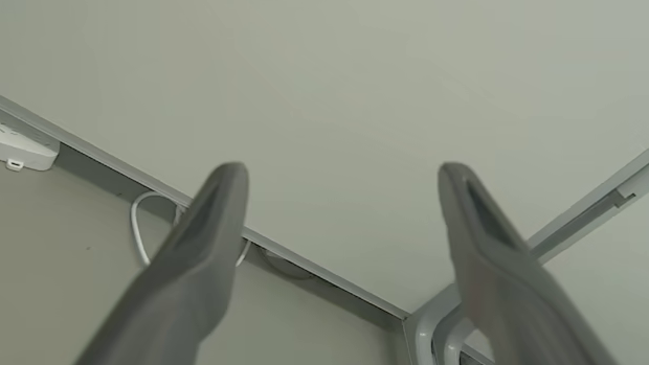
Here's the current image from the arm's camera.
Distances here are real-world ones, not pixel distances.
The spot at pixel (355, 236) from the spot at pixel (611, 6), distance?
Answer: 49.2 centimetres
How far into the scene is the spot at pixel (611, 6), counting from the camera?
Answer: 59.6 centimetres
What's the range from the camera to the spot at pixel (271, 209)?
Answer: 79.0 centimetres
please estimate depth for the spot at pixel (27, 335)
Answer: 58.9 centimetres
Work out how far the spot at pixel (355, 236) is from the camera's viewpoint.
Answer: 82.5 centimetres
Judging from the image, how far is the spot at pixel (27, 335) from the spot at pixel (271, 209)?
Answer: 34.2 centimetres
